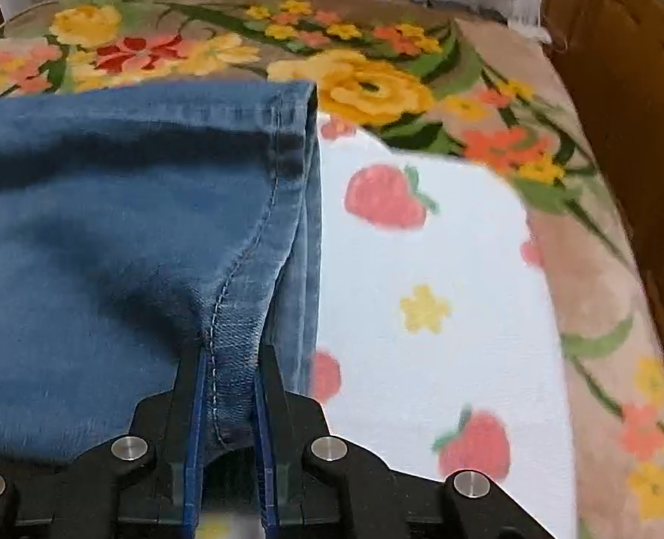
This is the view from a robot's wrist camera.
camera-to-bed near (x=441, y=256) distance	23.2 cm
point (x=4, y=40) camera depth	84.5 cm
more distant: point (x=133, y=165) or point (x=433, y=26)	point (x=433, y=26)
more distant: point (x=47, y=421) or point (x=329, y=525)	point (x=47, y=421)
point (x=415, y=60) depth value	93.1 cm
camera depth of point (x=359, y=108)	78.5 cm
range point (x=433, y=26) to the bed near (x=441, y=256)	104.7 cm
